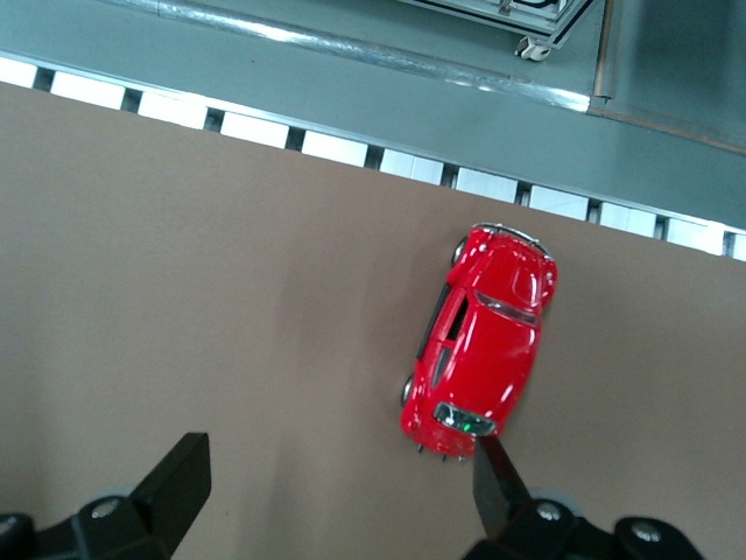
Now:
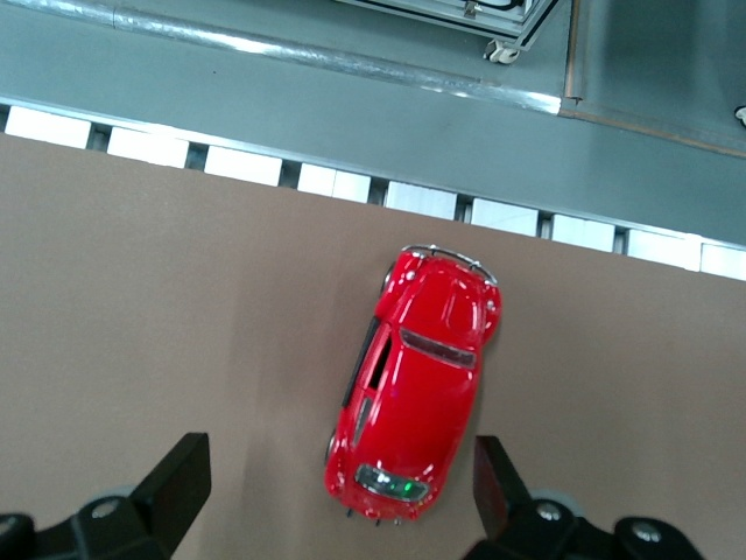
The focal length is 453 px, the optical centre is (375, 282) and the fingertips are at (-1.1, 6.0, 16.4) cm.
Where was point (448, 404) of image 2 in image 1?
[516, 354]
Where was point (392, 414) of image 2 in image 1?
[469, 360]
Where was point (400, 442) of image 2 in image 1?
[474, 385]
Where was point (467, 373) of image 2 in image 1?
[531, 331]
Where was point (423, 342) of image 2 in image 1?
[494, 304]
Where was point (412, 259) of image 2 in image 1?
[482, 234]
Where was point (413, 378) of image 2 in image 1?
[487, 333]
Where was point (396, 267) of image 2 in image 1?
[469, 241]
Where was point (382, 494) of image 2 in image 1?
[455, 429]
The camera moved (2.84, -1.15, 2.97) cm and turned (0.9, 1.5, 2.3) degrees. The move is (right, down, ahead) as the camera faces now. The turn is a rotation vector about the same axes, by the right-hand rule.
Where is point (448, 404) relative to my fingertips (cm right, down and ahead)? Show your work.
Same point in image 1: (516, 354)
Lens distortion: small
Corrected for the turn = (516, 354) rotated by (-0.9, -1.5, -2.3) degrees = (506, 355)
Parallax in x = 506 − 448 = 58 px
Pixels from centre = 506 − 375 = 131 px
Depth = (focal length × move right − pixels from centre × move ahead) ÷ parallax = (453 × 2.84 − 131 × 2.97) ÷ 58 = (1286.52 − 389.07) ÷ 58 = 897.45 ÷ 58 = 15.5 cm
Right of the camera = (x − centre x) × depth ÷ focal length = (448 − 375) × 15.5 ÷ 453 = 2.5 cm
Down from the camera = (y − centre y) × depth ÷ focal length = (404 − 282) × 15.5 ÷ 453 = 4.2 cm
From the fingertips = (right, down, depth) − fingertips = (2.5, 4.2, 15.5) − (-1.1, 6.0, 16.4) = (3.6, -1.8, -0.9) cm
Is that point where the fingertips would close? no
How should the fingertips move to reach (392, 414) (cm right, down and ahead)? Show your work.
Same point in image 1: (469, 360)
Lens distortion: small
Corrected for the turn = (469, 360) rotated by (-0.9, -1.5, -2.3) degrees = (460, 363)
Parallax in x = 460 − 392 = 68 px
Pixels from centre = 460 − 375 = 85 px
Depth = (focal length × move right − pixels from centre × move ahead) ÷ parallax = (453 × 2.84 − 85 × 2.97) ÷ 68 = (1286.52 − 252.45) ÷ 68 = 1034.07 ÷ 68 = 15.2 cm
Right of the camera = (x − centre x) × depth ÷ focal length = (392 − 375) × 15.2 ÷ 453 = 0.6 cm
Down from the camera = (y − centre y) × depth ÷ focal length = (414 − 282) × 15.2 ÷ 453 = 4.4 cm
From the fingertips = (right, down, depth) − fingertips = (0.6, 4.4, 15.2) − (-1.1, 6.0, 16.4) = (1.7, -1.6, -1.2) cm
Is that point where the fingertips would close? maybe
